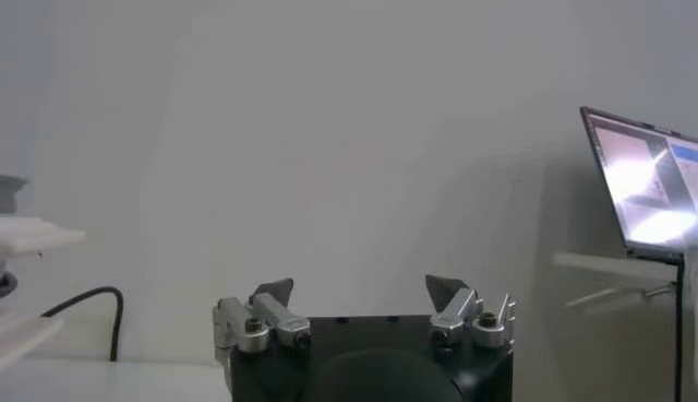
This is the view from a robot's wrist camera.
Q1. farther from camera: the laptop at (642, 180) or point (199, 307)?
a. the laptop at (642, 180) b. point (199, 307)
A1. a. the laptop at (642, 180)

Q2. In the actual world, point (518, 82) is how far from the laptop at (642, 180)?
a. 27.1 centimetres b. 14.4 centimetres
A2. a. 27.1 centimetres

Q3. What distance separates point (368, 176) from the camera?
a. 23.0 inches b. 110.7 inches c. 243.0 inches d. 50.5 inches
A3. a. 23.0 inches

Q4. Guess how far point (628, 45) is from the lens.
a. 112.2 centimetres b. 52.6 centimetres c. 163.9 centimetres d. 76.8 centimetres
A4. d. 76.8 centimetres

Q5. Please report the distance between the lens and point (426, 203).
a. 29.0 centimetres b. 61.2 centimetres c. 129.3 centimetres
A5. b. 61.2 centimetres

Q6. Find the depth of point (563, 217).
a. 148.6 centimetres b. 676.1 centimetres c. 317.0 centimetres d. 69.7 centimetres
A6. d. 69.7 centimetres

